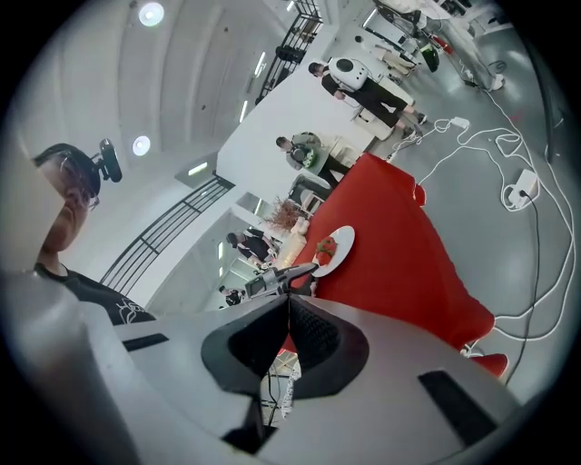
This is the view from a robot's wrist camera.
<question>Could you check which is nearer to the camera, the surface at <342, 120> or the surface at <234, 168>?</question>
<answer>surface at <342, 120></answer>
<question>How much further away from here is the surface at <327, 121> than the surface at <370, 275>, in feet? Digits only.</question>
<answer>7.1</answer>
<question>Where in the image do you see the plate, and how far from the camera (in feet)? Answer "None" if you can't see it.</question>
<answer><341, 245>, 1.0 feet</answer>
